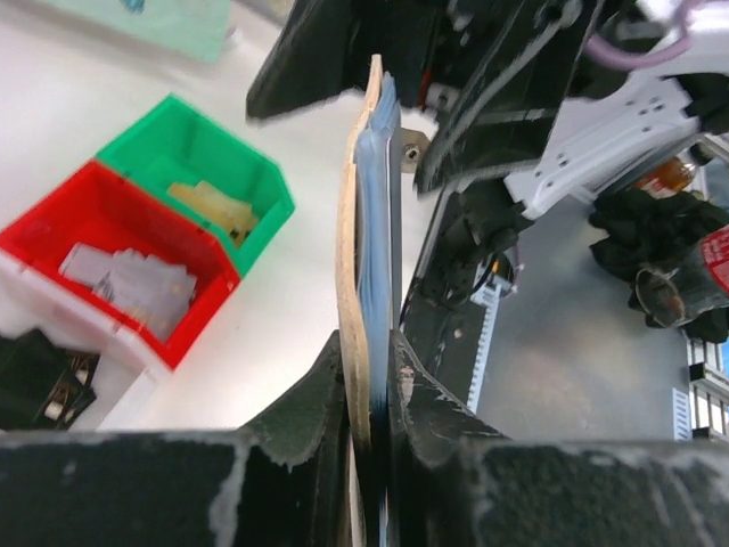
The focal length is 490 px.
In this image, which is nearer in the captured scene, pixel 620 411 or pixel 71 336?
pixel 71 336

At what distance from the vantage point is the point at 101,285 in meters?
0.49

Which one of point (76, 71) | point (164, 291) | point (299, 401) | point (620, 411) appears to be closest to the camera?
point (299, 401)

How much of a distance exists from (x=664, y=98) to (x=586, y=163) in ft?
0.31

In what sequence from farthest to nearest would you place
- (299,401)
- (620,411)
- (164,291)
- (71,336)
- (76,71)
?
(620,411), (76,71), (164,291), (71,336), (299,401)

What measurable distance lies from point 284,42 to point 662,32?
0.882 ft

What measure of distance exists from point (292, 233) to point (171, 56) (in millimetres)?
296

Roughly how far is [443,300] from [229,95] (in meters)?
0.40

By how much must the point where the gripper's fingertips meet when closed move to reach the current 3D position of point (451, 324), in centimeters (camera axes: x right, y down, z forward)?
(11.5, 4.9, 50.4)

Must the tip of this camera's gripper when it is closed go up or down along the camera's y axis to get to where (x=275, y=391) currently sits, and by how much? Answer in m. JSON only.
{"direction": "down", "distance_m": 0.107}

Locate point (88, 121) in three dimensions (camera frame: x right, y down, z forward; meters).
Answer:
(-0.320, -0.176, 0.575)

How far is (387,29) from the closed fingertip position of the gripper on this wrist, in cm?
16.5

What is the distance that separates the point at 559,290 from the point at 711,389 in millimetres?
314

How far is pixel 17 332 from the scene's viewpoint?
45.6 cm

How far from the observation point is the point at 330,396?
0.304 feet

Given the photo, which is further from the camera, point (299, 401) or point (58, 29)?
point (58, 29)

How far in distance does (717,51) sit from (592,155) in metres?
0.16

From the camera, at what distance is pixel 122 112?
23.55 inches

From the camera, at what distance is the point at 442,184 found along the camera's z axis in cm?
18.3

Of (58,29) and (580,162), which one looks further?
(58,29)

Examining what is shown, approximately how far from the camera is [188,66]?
66.7cm

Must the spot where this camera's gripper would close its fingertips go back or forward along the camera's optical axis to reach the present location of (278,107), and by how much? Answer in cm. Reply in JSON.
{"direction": "forward", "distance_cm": 6.7}

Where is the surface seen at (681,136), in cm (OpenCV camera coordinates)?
(32.7, -14.1, 49.7)

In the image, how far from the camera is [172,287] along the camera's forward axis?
516mm

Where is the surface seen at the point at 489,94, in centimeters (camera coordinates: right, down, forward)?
(4.6, -6.6, 18.1)

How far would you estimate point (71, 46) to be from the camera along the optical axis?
609 mm

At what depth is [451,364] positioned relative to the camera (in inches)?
24.64
